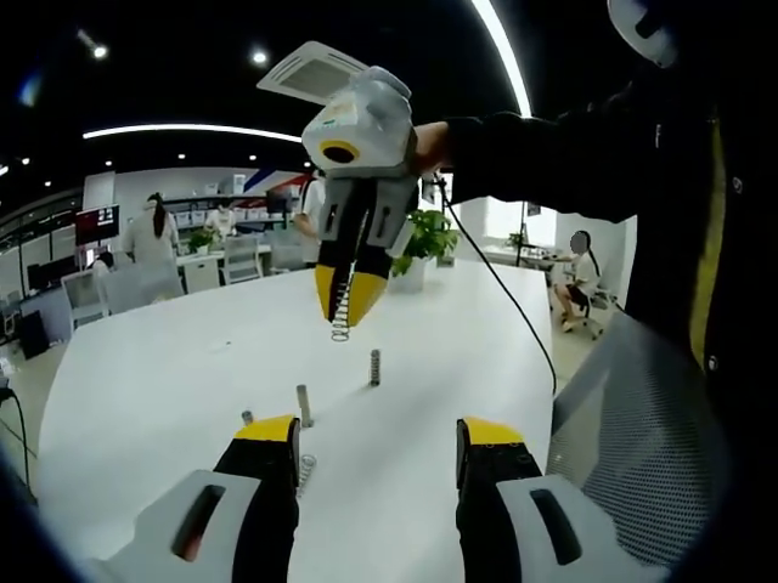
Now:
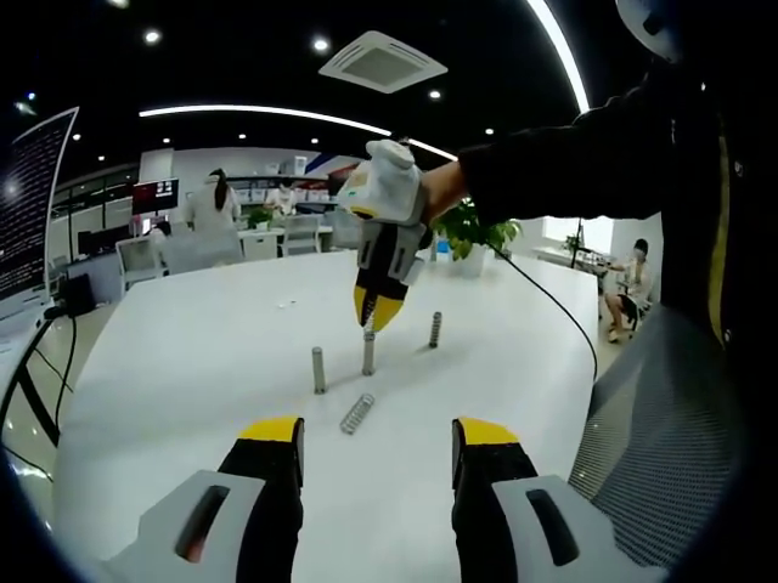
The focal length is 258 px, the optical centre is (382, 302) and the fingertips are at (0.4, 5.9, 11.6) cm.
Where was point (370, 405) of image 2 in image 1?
[312, 465]
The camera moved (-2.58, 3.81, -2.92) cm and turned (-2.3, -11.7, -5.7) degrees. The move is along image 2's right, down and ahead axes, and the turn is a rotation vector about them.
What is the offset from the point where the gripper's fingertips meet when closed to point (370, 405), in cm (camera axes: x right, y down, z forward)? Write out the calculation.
In image 1: (312, 465)
Lens distortion: too large to triangulate
Depth by eye ~ 26.7 cm
Right of the camera ~ -1.4 cm
Down from the camera ~ 11.3 cm
Offset = (right, down, depth) - fingertips = (-1.4, 11.3, 26.7) - (0.4, 5.9, 11.6) = (-1.8, 5.4, 15.1) cm
If I closed now, would that point be between the fingertips? no
